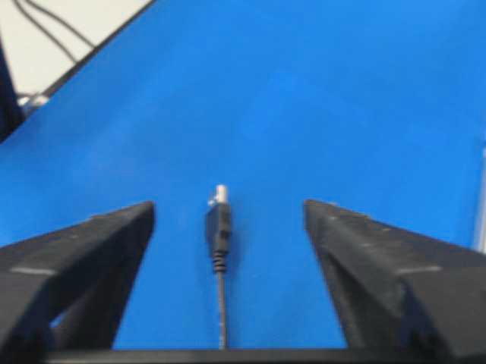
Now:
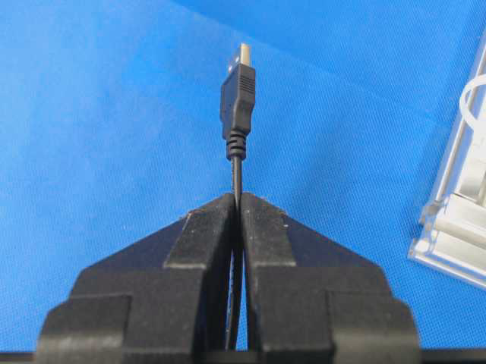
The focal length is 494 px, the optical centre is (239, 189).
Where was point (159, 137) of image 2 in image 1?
out of view
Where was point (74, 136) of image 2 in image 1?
out of view
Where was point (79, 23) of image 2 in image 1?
out of view
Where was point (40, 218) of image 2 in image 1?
out of view
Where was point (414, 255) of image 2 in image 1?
out of view
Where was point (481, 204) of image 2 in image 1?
out of view
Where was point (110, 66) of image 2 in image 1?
out of view
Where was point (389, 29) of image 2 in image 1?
out of view
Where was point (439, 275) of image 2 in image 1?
out of view
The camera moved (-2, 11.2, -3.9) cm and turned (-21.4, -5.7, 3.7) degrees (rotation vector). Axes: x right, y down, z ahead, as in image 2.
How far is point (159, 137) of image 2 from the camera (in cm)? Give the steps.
In image 1: out of view, so can't triangulate
Depth by eye ≈ 25.3 cm
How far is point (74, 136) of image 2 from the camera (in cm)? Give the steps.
In image 1: out of view, so can't triangulate
Depth by eye ≈ 25.1 cm
